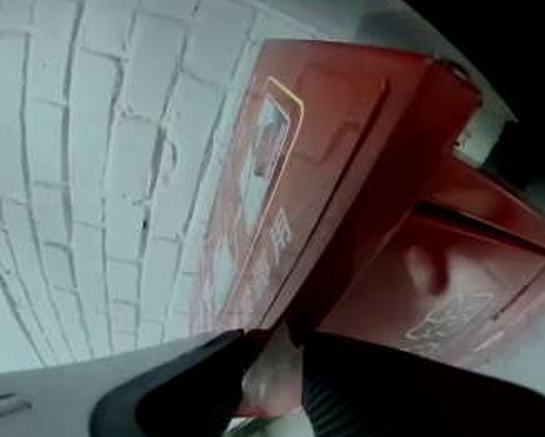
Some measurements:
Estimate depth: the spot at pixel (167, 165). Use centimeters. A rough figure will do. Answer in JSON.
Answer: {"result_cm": 31}
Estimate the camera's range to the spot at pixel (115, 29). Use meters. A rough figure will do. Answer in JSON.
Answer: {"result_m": 0.21}
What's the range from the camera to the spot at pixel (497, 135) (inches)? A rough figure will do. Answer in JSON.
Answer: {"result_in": 13}
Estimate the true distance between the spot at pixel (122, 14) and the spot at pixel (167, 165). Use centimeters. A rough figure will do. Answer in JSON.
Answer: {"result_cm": 19}
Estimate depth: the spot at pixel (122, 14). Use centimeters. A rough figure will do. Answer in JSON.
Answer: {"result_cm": 20}
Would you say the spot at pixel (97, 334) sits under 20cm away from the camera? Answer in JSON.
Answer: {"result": false}
